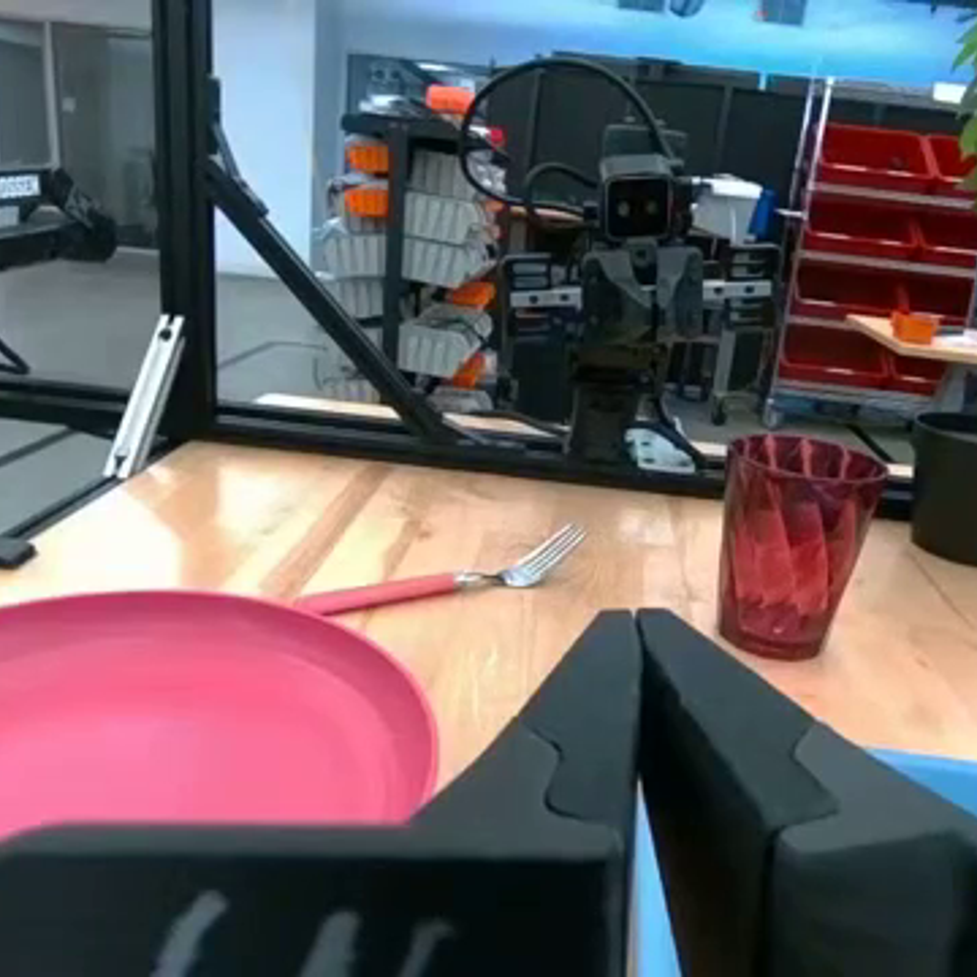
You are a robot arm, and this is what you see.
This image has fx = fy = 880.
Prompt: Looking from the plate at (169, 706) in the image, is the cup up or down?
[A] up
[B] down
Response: A

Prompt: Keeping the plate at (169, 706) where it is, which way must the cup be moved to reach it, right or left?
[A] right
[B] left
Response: B

